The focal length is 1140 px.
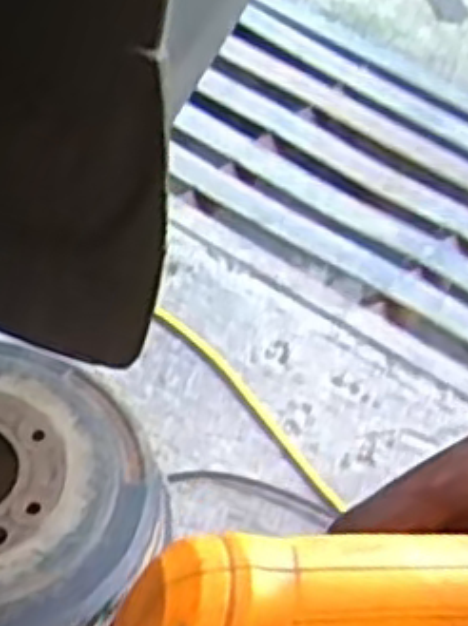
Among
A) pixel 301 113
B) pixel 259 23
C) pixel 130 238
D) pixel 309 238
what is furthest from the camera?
pixel 259 23

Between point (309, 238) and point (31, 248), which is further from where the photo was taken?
point (309, 238)

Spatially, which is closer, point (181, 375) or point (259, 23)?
point (181, 375)

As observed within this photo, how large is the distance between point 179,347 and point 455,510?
2.661 ft

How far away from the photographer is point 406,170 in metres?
1.394

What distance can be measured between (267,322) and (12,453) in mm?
330

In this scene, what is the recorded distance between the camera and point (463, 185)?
1.395m

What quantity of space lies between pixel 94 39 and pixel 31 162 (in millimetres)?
101

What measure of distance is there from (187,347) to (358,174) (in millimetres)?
395

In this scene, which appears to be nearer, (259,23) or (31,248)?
(31,248)

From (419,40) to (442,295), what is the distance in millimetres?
584

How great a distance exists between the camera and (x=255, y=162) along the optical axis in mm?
1339

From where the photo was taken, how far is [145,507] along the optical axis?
34.62 inches

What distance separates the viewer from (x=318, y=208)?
1.314 metres

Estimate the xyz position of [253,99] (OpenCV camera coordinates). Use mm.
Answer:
(24, -262, 1423)

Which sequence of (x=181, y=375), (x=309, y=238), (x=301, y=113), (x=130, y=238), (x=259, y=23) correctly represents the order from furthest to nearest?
(x=259, y=23) > (x=301, y=113) > (x=309, y=238) > (x=181, y=375) > (x=130, y=238)

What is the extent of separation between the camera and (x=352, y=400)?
107.3 cm

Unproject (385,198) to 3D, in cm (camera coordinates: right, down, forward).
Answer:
(17.7, -13.3, 134.8)

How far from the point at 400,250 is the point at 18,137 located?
71.3 cm

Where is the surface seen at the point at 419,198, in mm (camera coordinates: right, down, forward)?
(218, -133, 1355)

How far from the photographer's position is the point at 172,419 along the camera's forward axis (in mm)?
1031

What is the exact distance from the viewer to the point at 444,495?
0.291 metres

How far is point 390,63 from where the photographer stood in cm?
158.4
